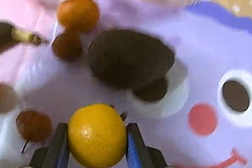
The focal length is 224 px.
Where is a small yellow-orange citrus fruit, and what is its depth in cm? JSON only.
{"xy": [97, 136], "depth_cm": 9.9}
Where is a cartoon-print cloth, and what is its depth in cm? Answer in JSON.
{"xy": [224, 54], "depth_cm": 22.9}
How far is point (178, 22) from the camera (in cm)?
24.9
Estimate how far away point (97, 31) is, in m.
0.247
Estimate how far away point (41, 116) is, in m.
0.190
